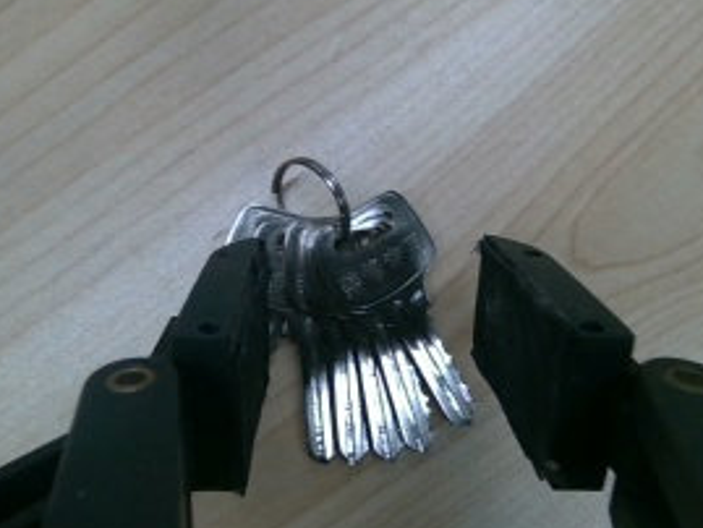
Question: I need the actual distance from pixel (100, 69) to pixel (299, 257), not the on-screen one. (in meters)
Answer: roughly 0.063 m

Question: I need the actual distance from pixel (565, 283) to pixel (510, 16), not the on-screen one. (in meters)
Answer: roughly 0.074 m

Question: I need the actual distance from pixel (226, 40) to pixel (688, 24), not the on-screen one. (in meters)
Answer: roughly 0.105 m

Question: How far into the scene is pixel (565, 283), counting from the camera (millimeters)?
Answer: roughly 84 mm

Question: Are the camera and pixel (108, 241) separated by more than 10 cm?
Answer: yep

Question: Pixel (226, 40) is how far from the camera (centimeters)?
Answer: roughly 12.6 cm

